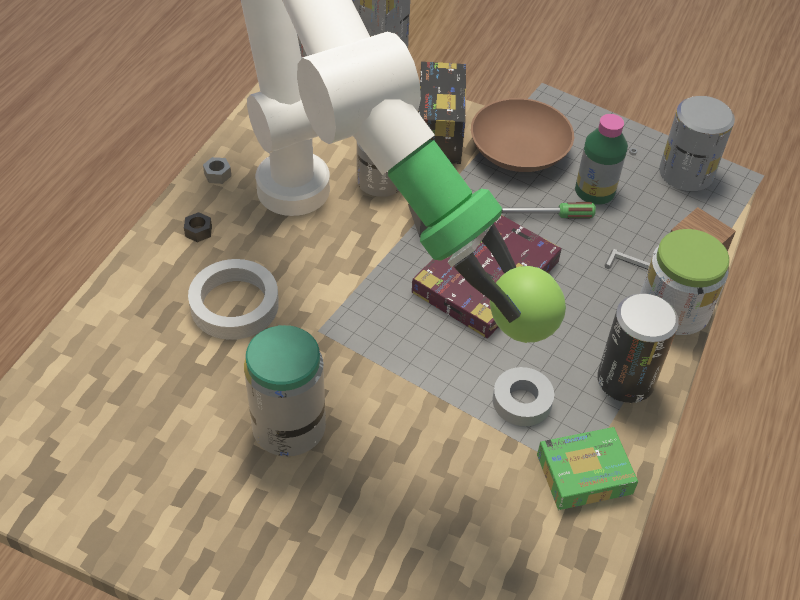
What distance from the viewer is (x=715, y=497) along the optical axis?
84.61 inches

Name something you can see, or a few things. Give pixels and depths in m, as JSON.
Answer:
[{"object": "nut", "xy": [214, 166], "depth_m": 1.397}, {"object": "screwdriver", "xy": [561, 210], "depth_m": 1.353}]

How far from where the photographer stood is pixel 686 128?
1333 mm

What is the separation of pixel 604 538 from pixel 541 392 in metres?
0.18

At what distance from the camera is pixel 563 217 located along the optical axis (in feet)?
4.46

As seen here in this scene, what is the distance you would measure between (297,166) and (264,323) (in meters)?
0.21

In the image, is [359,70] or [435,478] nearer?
[359,70]

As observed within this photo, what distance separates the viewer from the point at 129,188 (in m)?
2.66

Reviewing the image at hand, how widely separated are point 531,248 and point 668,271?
18.2 cm

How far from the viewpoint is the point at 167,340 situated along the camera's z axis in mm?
1218

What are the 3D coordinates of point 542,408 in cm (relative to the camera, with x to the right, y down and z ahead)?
(15.7, 12.0, 115.1)

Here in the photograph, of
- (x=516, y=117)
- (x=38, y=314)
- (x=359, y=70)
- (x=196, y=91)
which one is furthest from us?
(x=196, y=91)

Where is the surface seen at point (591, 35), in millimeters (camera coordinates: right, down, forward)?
(577, -796, 3145)

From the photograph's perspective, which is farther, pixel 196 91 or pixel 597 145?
pixel 196 91

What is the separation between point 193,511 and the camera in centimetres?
107.8

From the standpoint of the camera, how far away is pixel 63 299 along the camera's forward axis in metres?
2.42

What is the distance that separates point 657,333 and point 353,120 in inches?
17.05

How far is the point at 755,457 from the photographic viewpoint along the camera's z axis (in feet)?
7.26
